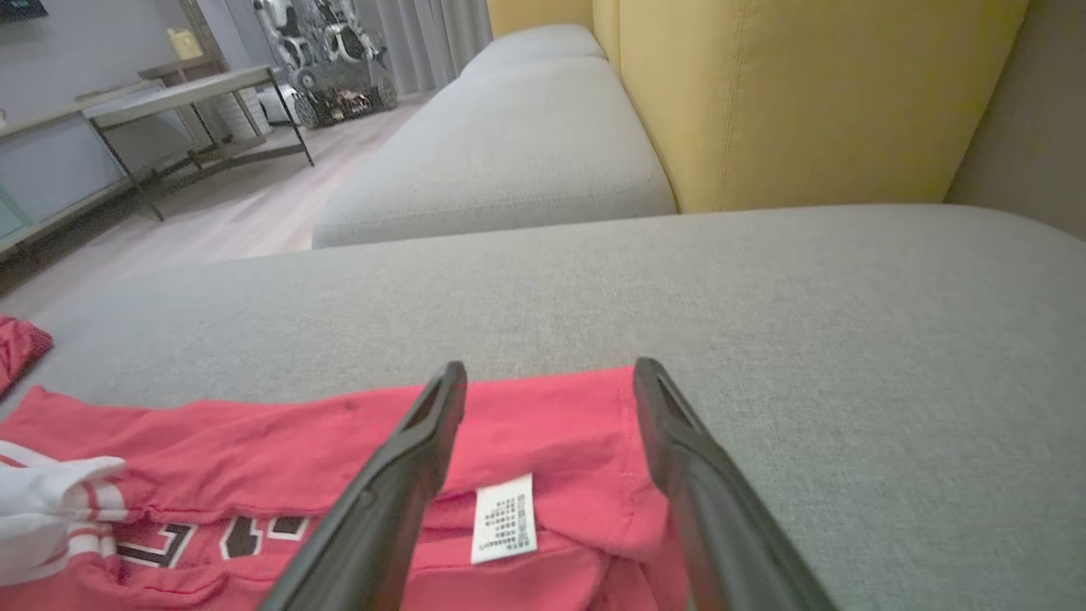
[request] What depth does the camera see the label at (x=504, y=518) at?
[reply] Maybe 16.4 cm.
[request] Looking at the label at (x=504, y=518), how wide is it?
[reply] Around 2.5 cm across.
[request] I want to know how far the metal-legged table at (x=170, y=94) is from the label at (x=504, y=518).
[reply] Close to 235.7 cm.
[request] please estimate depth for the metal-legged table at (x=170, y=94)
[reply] About 162.5 cm.
